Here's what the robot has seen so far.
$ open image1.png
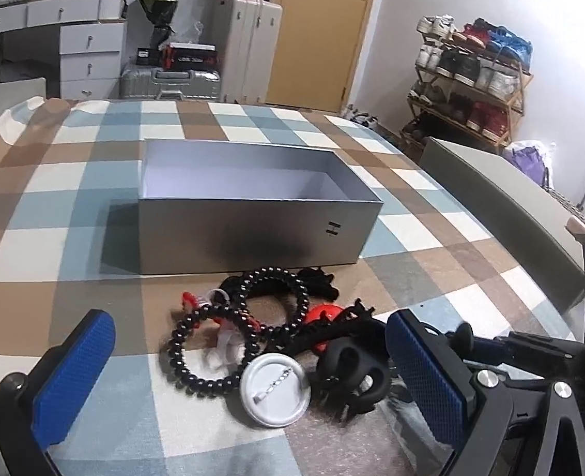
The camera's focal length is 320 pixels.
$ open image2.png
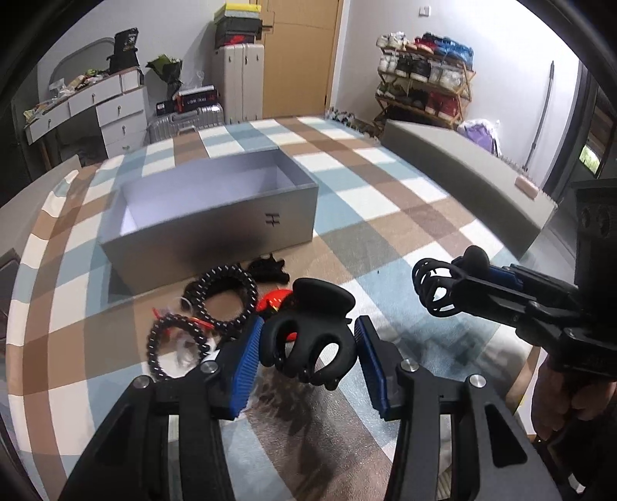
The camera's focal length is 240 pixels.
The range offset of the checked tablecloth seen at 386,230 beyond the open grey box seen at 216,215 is 9.6 cm.
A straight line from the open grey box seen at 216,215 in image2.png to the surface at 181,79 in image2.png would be 198.3 cm long.
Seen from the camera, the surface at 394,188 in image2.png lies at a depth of 32.9 cm.
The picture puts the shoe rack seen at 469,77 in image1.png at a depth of 125.1 cm.
